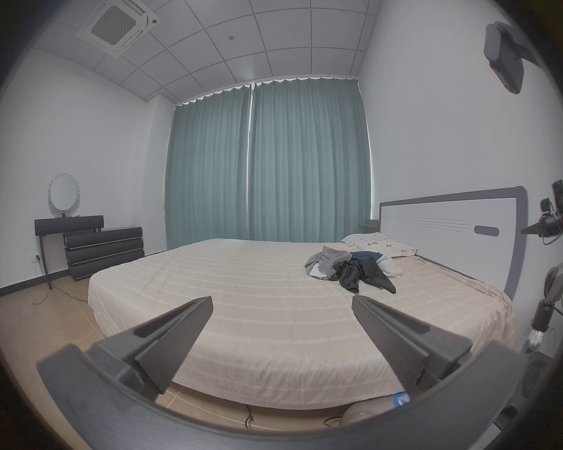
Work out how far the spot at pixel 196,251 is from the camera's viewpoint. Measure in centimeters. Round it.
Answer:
approximately 115 centimeters
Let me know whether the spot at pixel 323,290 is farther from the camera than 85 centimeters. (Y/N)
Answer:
N
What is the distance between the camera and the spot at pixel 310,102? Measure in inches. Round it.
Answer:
approximately 72 inches
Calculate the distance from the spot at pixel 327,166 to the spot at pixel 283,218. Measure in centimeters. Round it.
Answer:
approximately 92 centimeters
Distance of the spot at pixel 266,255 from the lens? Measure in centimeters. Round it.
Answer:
approximately 113 centimeters
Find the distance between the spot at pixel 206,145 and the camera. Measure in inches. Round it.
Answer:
approximately 83 inches
